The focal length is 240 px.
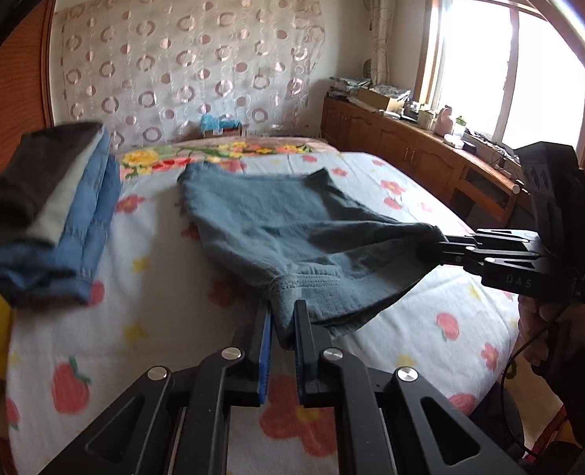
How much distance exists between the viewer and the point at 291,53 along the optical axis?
166.9cm

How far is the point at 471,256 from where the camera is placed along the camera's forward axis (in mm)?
151

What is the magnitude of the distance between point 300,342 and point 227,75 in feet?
7.08

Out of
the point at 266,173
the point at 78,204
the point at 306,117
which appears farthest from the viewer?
the point at 306,117

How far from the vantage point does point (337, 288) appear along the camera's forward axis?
6.59 inches

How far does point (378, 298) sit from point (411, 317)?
7.2 centimetres

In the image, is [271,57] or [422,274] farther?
[271,57]

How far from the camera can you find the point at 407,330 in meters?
0.20

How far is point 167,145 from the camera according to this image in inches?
47.41

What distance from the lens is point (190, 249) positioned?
9.55 inches

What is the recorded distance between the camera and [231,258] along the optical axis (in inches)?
7.37

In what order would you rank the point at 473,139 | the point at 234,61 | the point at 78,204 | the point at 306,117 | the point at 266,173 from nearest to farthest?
the point at 78,204
the point at 266,173
the point at 473,139
the point at 234,61
the point at 306,117

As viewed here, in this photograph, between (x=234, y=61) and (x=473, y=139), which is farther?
(x=234, y=61)

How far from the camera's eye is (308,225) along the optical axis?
0.890 feet

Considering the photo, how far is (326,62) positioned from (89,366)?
2476 millimetres

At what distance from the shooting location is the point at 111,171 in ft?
0.92

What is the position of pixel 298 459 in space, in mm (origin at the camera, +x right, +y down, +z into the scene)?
(6, 142, 108)

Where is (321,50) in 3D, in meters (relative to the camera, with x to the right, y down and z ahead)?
(0.284, -1.706, 1.720)

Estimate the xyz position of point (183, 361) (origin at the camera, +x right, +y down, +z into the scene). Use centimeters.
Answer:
(-8.1, 9.2, 15.1)

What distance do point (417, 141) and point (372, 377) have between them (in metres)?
1.62

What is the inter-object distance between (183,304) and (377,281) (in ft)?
0.53

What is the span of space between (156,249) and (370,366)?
239mm

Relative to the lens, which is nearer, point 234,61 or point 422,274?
point 422,274
